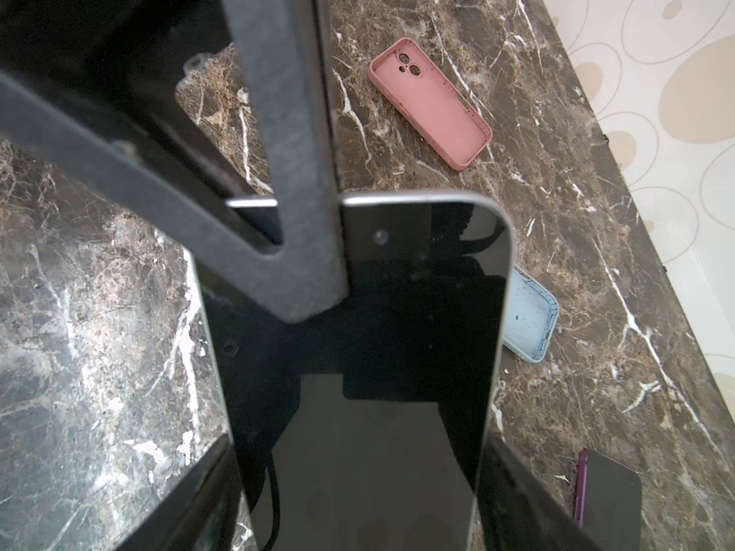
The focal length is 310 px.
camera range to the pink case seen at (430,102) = 35.2 centimetres
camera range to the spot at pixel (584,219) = 38.5 centimetres
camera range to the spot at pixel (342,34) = 34.2 centimetres
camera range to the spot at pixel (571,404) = 31.5 centimetres
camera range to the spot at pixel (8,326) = 19.8 centimetres
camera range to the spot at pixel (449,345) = 7.5 centimetres
